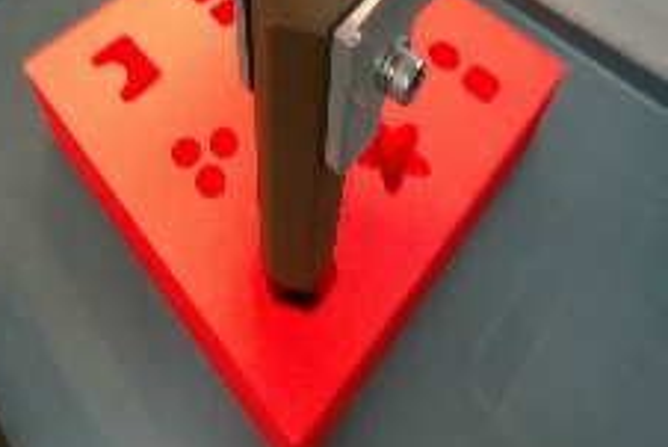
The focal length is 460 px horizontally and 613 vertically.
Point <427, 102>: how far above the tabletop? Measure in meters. About 0.049 m.
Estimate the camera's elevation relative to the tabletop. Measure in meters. About 0.232 m.
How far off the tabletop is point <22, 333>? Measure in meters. About 0.000 m.
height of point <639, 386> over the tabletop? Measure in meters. About 0.000 m.
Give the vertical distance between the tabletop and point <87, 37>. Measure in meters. About 0.048 m.
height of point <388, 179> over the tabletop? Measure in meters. About 0.049 m.
